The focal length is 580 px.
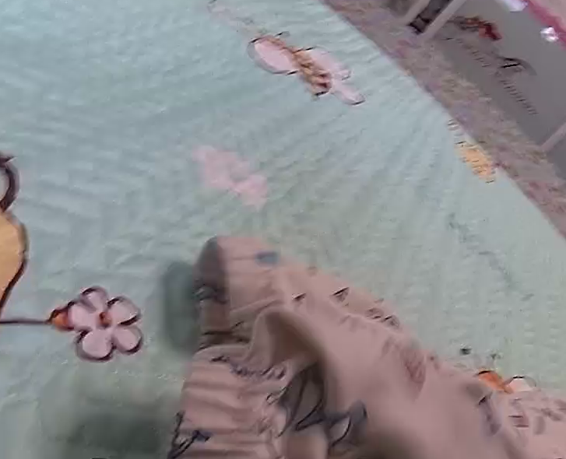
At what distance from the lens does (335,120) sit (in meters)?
0.522

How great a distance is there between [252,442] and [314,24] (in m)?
0.703

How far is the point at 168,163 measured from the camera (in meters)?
0.310

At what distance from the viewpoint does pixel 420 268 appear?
0.431m

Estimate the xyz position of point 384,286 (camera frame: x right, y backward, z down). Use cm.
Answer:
(6.6, -37.2, 3.6)

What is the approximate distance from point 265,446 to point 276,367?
0.080 feet

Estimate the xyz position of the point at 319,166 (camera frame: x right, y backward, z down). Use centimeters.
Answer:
(2.7, -43.1, -4.7)

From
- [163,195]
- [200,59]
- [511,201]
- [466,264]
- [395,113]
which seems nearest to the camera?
[163,195]

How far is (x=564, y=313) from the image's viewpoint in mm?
632

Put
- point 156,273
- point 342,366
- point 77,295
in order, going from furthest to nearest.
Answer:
point 156,273
point 77,295
point 342,366

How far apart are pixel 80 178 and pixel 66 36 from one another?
0.464ft

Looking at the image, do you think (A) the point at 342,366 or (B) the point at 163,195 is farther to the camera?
(B) the point at 163,195

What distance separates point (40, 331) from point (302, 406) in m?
0.095

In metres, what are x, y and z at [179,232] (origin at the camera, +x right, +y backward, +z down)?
(-0.049, -0.273, 0.001)

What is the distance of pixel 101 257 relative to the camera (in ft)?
0.747

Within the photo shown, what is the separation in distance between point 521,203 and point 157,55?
2.057 feet

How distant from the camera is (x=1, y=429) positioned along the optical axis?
15.0cm

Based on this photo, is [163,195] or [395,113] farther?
[395,113]

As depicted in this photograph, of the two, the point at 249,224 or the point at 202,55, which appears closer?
the point at 249,224

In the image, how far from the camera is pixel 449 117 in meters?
0.897

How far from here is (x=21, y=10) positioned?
1.060 ft

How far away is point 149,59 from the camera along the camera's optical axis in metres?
0.392

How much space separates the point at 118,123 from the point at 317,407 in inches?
8.42
